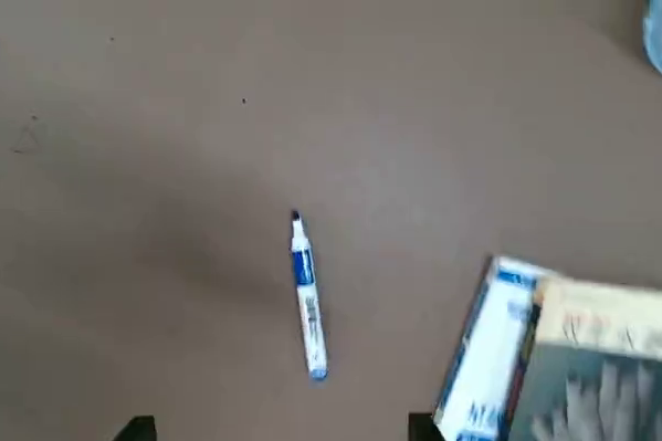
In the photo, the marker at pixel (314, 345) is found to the right of the gripper.
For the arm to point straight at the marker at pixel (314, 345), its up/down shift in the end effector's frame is 1 in down.
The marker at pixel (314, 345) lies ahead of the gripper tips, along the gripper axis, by 7 in.
